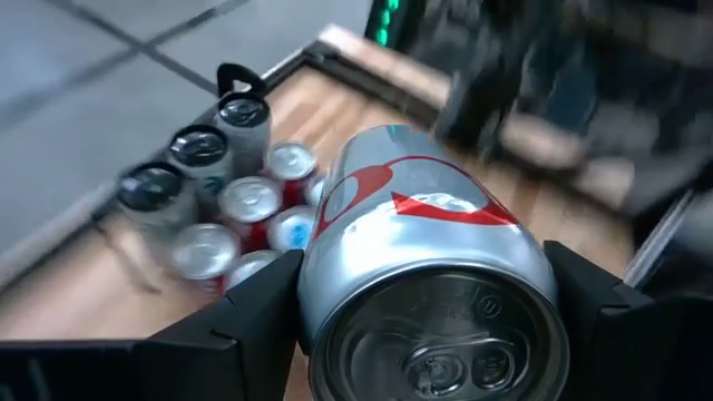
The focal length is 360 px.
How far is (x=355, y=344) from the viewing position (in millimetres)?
72

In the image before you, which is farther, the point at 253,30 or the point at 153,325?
the point at 253,30

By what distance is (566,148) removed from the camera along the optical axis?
76.4cm

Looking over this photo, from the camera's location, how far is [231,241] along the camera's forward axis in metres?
0.33

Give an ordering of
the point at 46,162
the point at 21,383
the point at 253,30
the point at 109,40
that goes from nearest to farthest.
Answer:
the point at 21,383 → the point at 46,162 → the point at 109,40 → the point at 253,30

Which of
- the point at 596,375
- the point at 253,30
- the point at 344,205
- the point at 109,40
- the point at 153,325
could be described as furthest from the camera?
the point at 253,30

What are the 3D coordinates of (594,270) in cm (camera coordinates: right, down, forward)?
(5.3, 1.5, 8.1)

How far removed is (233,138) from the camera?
0.38m

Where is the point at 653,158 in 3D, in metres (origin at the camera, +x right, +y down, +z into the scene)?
(0.503, -0.076, 0.609)

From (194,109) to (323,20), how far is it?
1.26m

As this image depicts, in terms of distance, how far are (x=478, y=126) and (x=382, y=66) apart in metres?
0.28

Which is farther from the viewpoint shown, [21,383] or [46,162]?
[46,162]

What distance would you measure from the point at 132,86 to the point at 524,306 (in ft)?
7.27

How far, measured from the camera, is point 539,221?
65.3 centimetres

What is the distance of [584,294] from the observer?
0.07 m

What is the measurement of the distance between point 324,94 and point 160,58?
1736 millimetres

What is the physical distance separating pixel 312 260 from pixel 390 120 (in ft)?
2.23

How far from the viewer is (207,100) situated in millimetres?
1870

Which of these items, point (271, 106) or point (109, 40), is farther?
point (109, 40)

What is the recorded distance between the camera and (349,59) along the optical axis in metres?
0.81

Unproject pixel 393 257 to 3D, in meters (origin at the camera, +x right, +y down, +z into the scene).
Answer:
(0.007, 0.010, 0.069)

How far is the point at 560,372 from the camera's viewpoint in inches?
2.96

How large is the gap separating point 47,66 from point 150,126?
68.0 centimetres
